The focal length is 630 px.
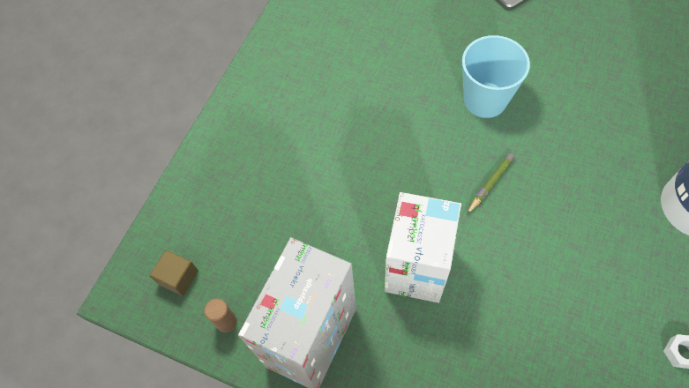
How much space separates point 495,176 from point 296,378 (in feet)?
1.134

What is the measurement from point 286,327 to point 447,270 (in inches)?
6.78

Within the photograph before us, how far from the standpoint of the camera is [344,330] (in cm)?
70.2

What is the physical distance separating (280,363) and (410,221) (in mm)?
191

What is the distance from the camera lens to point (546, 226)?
2.495 feet

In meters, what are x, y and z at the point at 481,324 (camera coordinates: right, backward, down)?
(0.156, -0.712, 0.149)

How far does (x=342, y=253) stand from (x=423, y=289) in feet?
0.378

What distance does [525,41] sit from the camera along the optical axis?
0.882 meters

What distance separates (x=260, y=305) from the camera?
0.567 metres

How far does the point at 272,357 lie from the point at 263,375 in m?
0.120

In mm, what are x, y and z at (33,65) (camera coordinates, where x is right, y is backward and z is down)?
(-976, -1972, -402)

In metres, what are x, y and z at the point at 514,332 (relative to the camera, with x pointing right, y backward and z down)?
(0.193, -0.707, 0.157)

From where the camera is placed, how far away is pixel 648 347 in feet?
2.271

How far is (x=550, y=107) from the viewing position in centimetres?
83.4

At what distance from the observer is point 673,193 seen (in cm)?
73.5

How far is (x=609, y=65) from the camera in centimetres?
85.8

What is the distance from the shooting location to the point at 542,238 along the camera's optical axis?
0.754 meters

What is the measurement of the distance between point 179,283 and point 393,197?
0.278m
